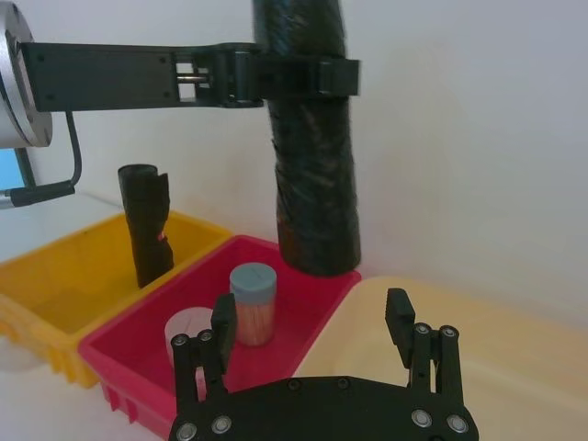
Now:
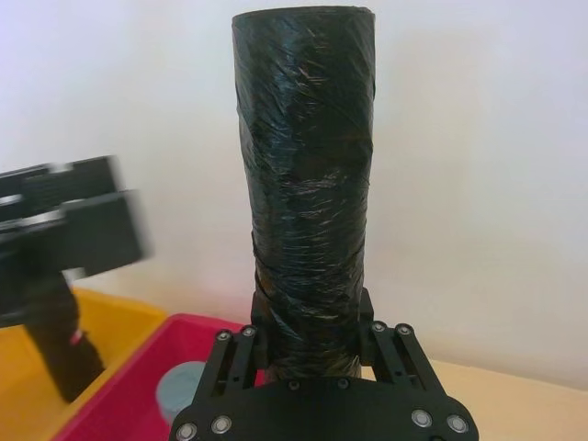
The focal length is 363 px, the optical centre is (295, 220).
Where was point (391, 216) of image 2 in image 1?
[408, 157]
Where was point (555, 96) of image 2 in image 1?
[538, 55]
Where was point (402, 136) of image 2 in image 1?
[421, 90]
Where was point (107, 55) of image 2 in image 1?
[186, 22]
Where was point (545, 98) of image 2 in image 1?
[530, 57]
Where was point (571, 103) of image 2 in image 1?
[549, 60]
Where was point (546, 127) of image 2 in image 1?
[530, 79]
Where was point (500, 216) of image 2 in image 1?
[494, 153]
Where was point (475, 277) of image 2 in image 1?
[473, 208]
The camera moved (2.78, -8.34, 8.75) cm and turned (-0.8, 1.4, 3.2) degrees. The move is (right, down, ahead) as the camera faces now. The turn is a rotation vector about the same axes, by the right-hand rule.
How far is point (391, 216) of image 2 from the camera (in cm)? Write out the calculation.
Same point in image 1: (408, 157)
Lens distortion: small
With the camera's turn undone = (408, 157) rotated by (0.8, -1.4, -3.2) degrees = (395, 146)
Shift in y = 146 - 216 = -70 px
Pixels from centre = 146 - 220 = -74 px
Depth = (focal length × move down - pixels from centre × move ahead) / shift = (363 × (-8.34) - (-74) × 8.75) / (-70) = (-3027.42 - (-647.5)) / (-70) = -2379.92 / (-70) = 34.0 cm
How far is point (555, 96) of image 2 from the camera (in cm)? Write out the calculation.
Same point in image 1: (538, 55)
Lens distortion: small
With the camera's turn undone = (538, 55) rotated by (0.8, -1.4, -3.2) degrees = (517, 38)
Shift in y = 38 - 96 = -58 px
Pixels from centre = 38 - 220 = -182 px
Depth = (focal length × move down - pixels from centre × move ahead) / shift = (363 × (-8.34) - (-182) × 8.75) / (-58) = (-3027.42 - (-1592.5)) / (-58) = -1434.92 / (-58) = 24.7 cm
